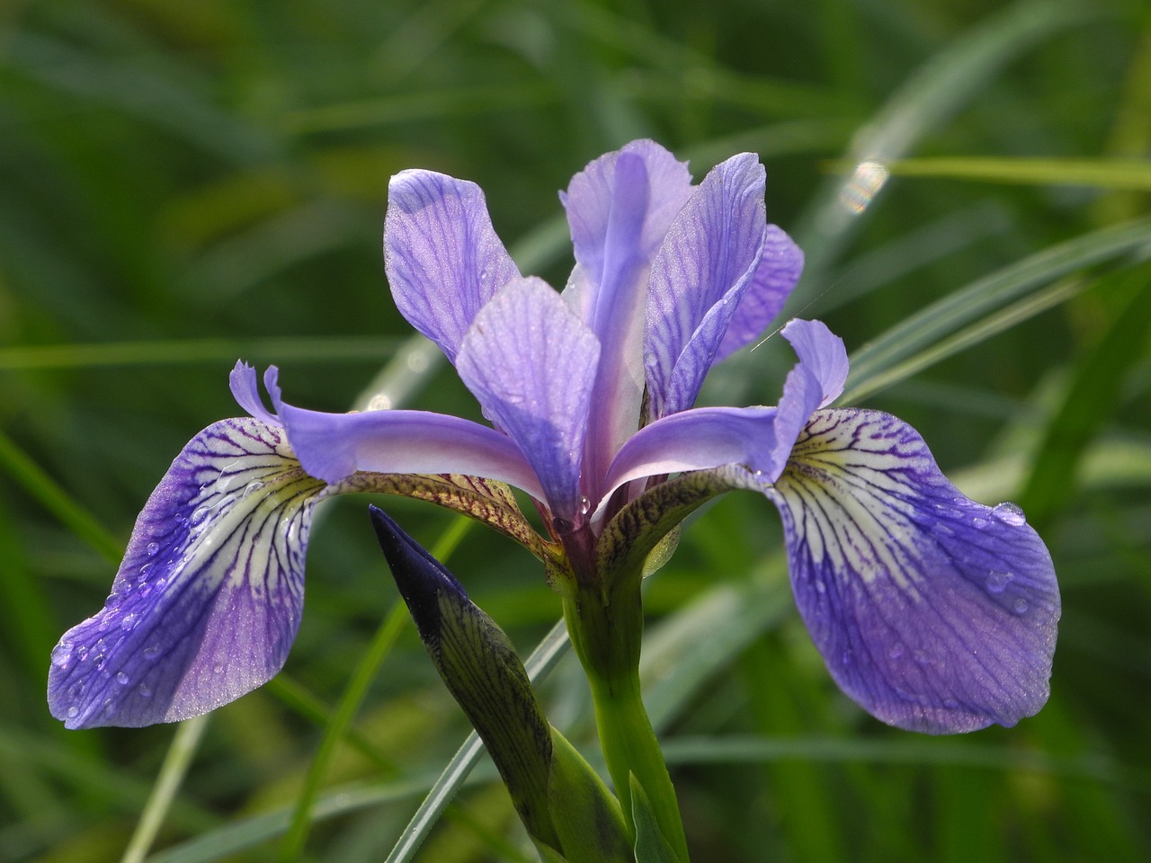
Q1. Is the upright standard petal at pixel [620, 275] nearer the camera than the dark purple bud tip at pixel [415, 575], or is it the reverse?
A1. the dark purple bud tip

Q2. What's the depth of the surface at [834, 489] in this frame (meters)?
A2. 0.132 m

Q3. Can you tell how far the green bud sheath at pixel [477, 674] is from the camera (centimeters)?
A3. 13.5 cm

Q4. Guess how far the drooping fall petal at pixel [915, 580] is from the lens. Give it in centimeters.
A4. 12.6 cm

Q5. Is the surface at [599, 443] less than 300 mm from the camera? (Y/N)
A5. Y

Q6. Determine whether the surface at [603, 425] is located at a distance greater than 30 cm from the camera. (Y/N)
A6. N

